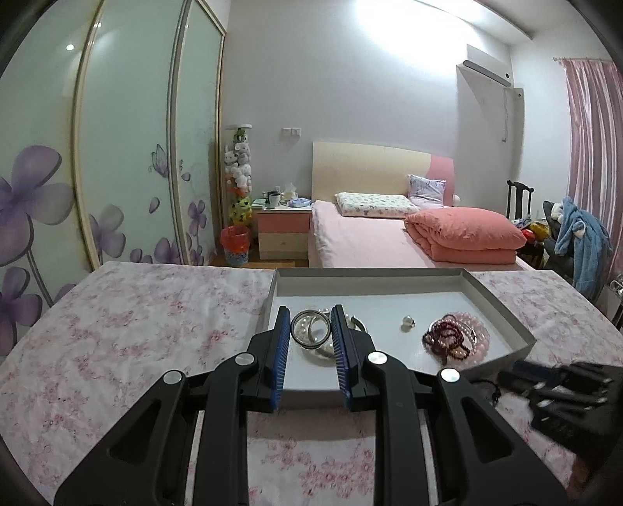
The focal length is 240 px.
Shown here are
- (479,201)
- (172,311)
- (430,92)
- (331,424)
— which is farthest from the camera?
(479,201)

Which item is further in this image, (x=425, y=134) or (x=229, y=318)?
(x=425, y=134)

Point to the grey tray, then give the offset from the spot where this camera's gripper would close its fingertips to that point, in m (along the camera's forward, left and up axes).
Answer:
(502, 311), offset (0.125, -0.275, -0.050)

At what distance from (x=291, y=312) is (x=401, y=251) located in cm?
110.4

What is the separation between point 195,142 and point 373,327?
1.791 metres

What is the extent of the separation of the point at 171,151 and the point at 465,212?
1.823 m

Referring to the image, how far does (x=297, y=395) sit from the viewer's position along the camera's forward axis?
0.165 meters

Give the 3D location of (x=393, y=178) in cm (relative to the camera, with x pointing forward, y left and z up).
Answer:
(210.3, -77.4, 70.0)

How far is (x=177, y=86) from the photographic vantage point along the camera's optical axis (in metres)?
1.032

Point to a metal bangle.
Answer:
[310,329]

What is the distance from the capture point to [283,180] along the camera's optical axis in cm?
215.5

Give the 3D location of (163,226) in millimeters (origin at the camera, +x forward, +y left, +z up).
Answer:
(1228, 873, 156)

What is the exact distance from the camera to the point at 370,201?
189.4cm

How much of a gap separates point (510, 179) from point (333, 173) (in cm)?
237.2

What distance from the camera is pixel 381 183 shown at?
83.44 inches

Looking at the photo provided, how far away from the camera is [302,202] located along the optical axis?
6.620 ft

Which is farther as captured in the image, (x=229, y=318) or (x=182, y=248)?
(x=182, y=248)

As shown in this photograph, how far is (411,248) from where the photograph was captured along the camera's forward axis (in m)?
1.313

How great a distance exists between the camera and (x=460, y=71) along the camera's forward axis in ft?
5.567
